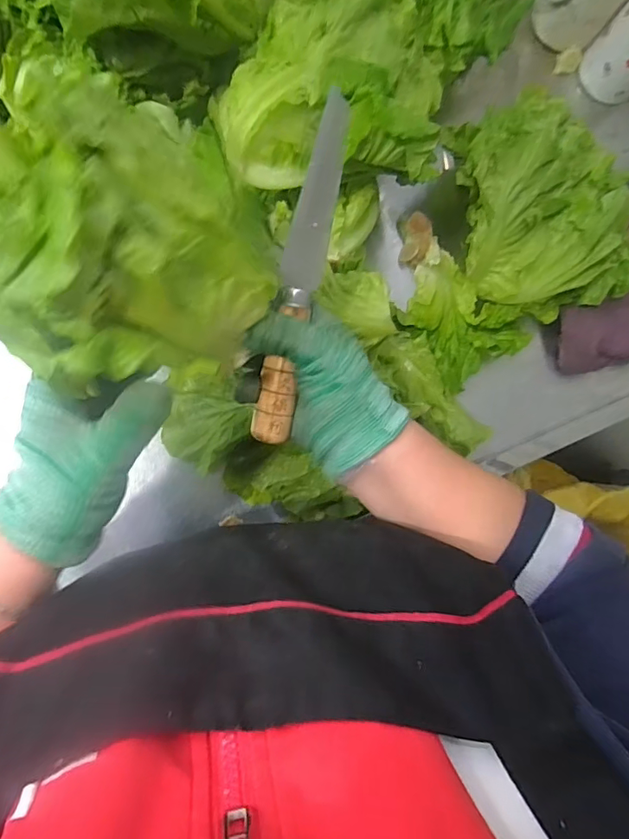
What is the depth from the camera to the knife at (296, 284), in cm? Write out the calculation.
Edges: (338, 89), (267, 444)
True size parallel to the image plane: about 21.7 cm
Apparent size = sqrt((338 - 267)^2 + (444 - 89)^2) = 362 px
Focal length: about 510 px
Distance = focal length * true size / apparent size = 510 * 21.7 / 362 = 30.6 cm
